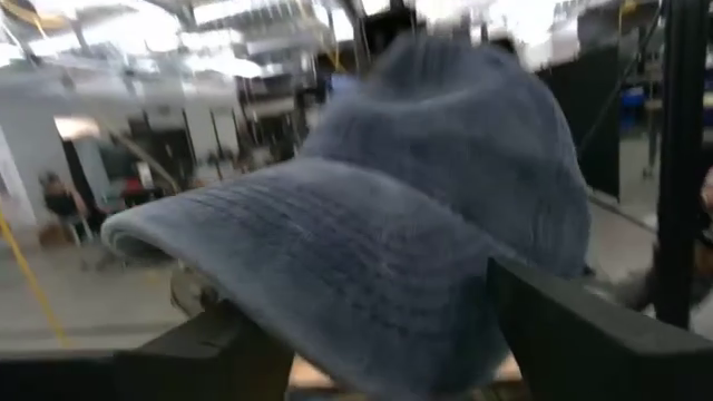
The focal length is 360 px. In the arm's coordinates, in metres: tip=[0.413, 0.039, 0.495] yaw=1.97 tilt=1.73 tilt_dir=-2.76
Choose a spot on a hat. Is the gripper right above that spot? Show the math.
Hat: at (345, 241)
Spot straight below the gripper: (392, 267)
Offset right in the picture ≈ -0.012 m
Offset up in the picture ≈ -0.015 m (measured parallel to the ground, though from here the point appears above the landing spot)
Picture right, in the arm's axes = (cos(yaw), sin(yaw)) = (cos(1.97), sin(1.97)) = (-0.389, 0.921)
Picture up, in the arm's axes = (-sin(yaw), cos(yaw)) = (-0.921, -0.389)
Move = offset right * picture right + offset up * picture up = -0.012 * (-0.389, 0.921) + (-0.015) * (-0.921, -0.389) = (0.018, -0.005) m
New position = tip + move = (0.413, 0.039) + (0.018, -0.005) = (0.431, 0.034) m
Length of the move = sqrt(0.018^2 + (-0.005)^2) = 0.019 m
Lined up (within 0.02 m)? 0.019 < 0.02, so yes
